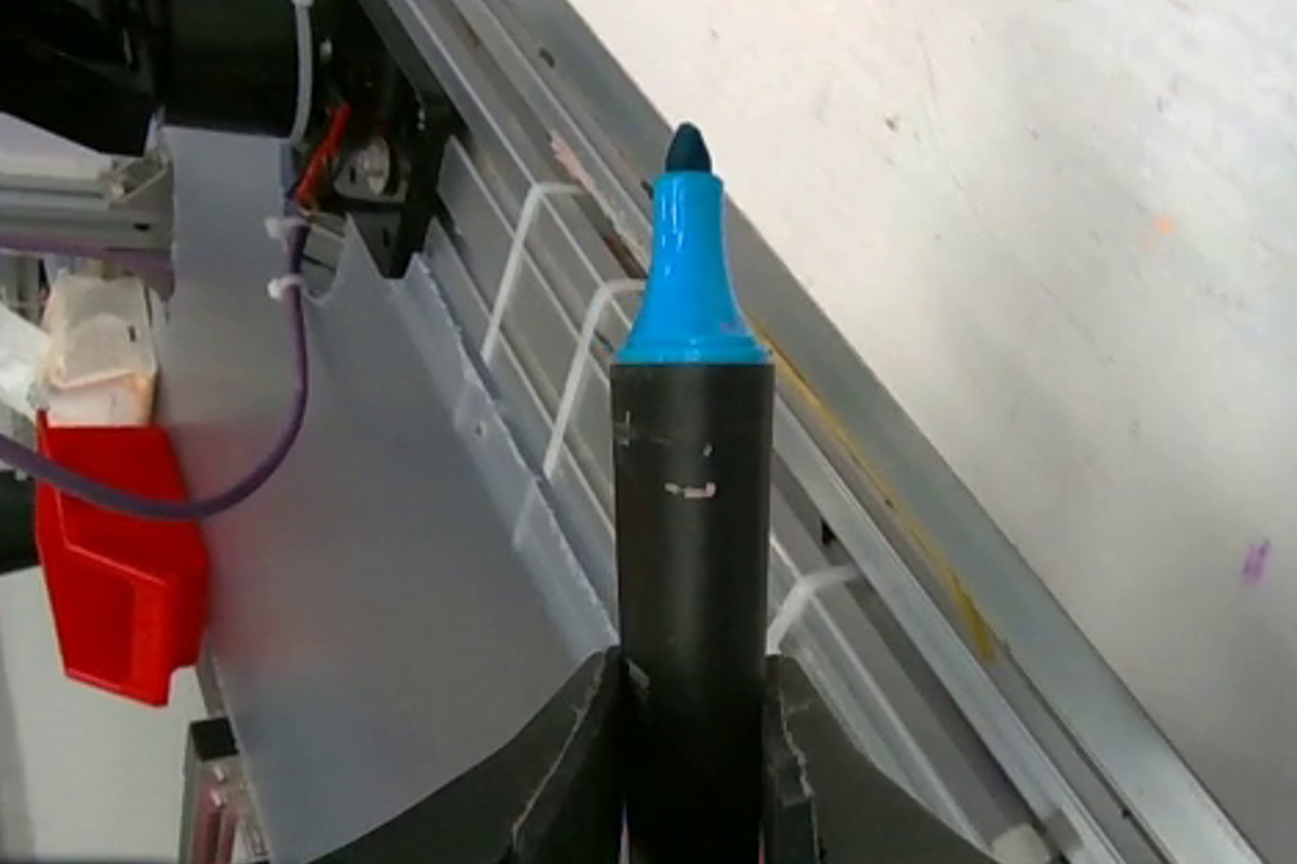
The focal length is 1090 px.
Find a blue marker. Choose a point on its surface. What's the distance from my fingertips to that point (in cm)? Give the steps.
Where the fingertips would meet: pixel (697, 680), depth: about 14.9 cm
Blue marker: pixel (688, 710), depth: about 12.4 cm
Forward = object depth - fingertip depth = 12.4 - 14.9 = -2.5 cm
Right of the fingertips: about 0.0 cm
Down from the fingertips: about 0.1 cm
Total distance = sqrt(forward^2 + right^2 + down^2) = sqrt((-2.5)^2 + 0.0^2 + 0.1^2) = 2.5 cm
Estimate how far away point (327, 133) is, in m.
0.389
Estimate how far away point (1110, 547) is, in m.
0.164
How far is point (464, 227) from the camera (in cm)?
34.5
